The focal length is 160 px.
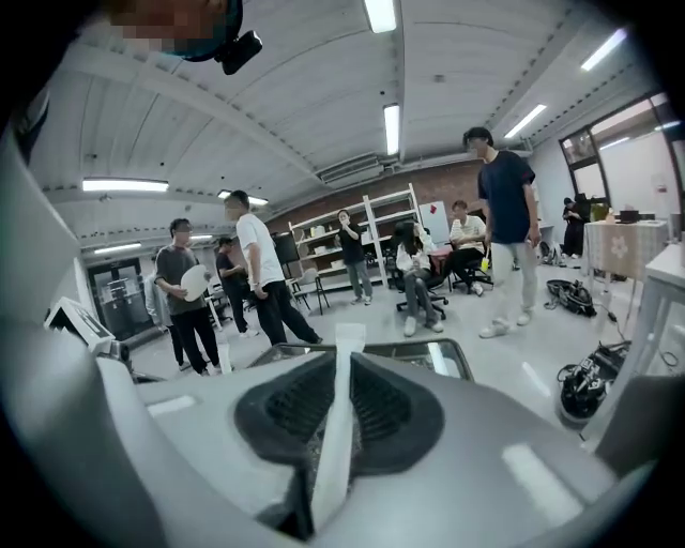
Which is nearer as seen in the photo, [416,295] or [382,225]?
[416,295]

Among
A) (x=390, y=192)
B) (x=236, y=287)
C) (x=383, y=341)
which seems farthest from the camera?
(x=390, y=192)

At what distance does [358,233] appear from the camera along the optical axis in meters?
2.496

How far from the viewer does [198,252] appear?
4.896 metres

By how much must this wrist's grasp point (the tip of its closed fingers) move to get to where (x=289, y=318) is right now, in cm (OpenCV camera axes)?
(-52.7, 39.3, 141.2)

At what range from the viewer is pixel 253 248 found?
112.6cm

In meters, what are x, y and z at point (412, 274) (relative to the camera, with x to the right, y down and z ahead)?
(0.692, 0.011, 1.541)

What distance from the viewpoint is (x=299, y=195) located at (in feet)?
13.865

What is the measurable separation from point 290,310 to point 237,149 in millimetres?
2570

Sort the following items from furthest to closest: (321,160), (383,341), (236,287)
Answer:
(321,160) > (236,287) > (383,341)

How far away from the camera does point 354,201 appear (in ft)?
12.944

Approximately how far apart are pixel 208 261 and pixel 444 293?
7547 mm

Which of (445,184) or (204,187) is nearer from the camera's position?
(204,187)

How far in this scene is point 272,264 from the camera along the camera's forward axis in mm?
1301

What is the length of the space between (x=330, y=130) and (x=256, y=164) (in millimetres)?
1450

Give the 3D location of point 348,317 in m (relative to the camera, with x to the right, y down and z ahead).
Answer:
(0.071, 0.649, 2.325)

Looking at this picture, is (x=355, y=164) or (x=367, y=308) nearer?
(x=367, y=308)

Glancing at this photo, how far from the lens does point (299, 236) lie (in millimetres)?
4317

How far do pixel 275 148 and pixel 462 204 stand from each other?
2778 millimetres

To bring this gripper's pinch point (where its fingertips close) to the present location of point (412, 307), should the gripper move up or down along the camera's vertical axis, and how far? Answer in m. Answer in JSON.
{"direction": "down", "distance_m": 0.299}

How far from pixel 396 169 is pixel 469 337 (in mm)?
3723

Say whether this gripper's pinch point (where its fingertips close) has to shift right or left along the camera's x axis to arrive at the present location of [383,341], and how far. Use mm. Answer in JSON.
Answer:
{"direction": "right", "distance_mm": 407}

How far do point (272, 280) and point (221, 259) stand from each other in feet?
5.195

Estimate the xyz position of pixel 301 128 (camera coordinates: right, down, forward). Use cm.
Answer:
(-63.5, -217.4, 190.0)

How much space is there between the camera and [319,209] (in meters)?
4.263

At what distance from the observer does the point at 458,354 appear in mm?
307

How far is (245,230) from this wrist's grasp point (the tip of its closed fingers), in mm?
1348
